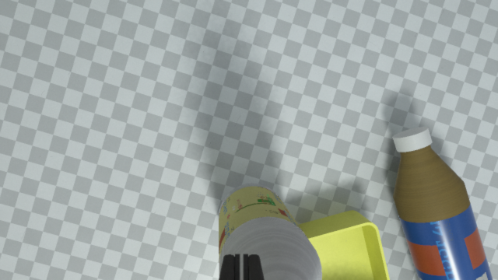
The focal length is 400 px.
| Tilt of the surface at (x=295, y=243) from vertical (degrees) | 25 degrees |
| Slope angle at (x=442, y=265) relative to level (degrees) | 36 degrees |
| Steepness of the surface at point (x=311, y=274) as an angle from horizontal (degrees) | 65 degrees |
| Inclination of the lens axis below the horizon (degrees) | 84 degrees |
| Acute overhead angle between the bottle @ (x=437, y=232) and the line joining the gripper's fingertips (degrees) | 71 degrees |
